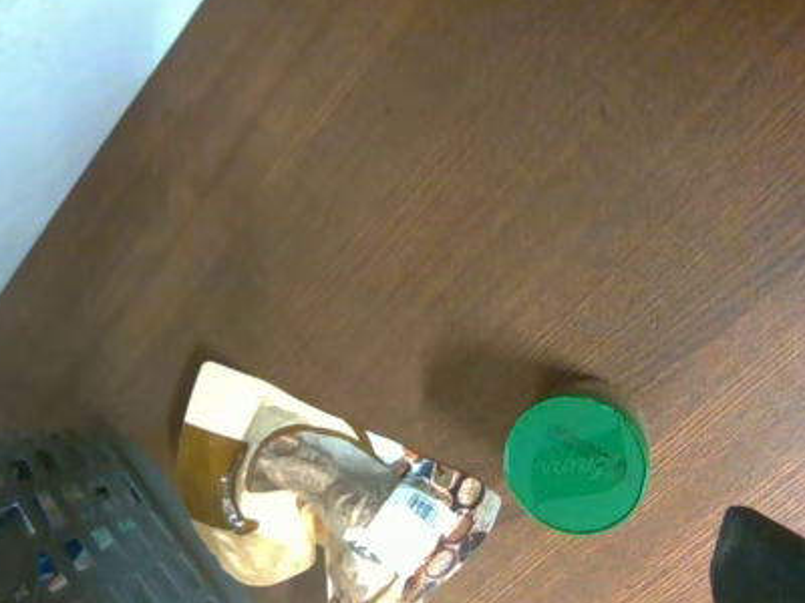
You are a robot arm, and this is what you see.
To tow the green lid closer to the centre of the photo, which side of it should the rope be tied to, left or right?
left
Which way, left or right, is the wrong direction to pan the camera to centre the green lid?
left
